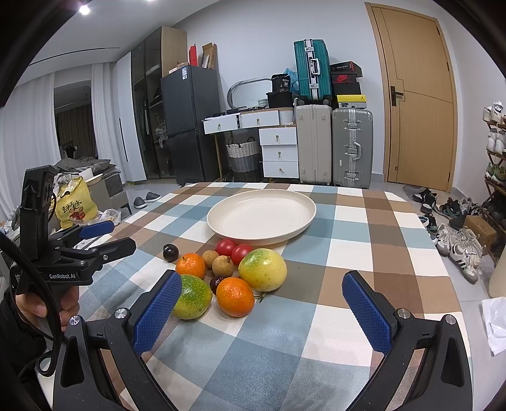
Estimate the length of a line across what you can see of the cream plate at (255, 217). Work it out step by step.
Actual size: about 20.1 cm
Opposite edges: (207, 219), (314, 215)
Size in pixels = sqrt((314 - 207)^2 + (219 - 215)^2) = 107 px
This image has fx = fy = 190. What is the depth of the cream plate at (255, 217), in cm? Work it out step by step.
Depth = focal length * actual size / size in pixels = 190 * 20.1 / 107 = 35.7 cm
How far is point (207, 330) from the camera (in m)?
0.179
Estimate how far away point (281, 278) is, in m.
0.211
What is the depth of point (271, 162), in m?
1.928
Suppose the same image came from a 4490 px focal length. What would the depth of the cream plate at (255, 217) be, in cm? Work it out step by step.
Depth = focal length * actual size / size in pixels = 4490 * 20.1 / 107 = 843.4 cm
